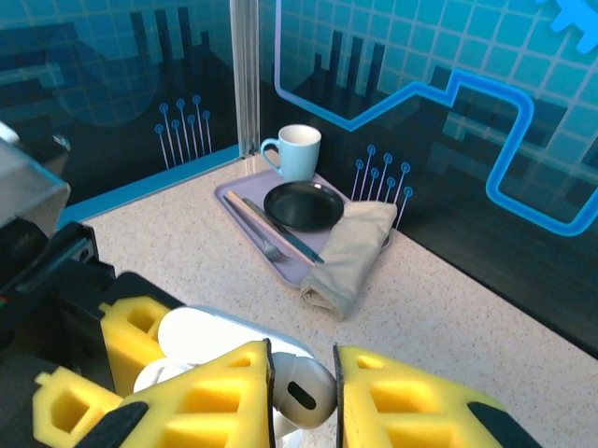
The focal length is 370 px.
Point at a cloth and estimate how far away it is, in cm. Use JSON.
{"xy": [331, 287], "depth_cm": 53.3}
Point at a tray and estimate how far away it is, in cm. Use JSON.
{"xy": [254, 187], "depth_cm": 74.7}
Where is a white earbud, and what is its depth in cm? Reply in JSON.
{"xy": [304, 397], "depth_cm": 8.4}
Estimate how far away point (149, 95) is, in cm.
69.3
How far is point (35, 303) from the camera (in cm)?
12.7
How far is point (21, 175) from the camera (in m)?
0.091
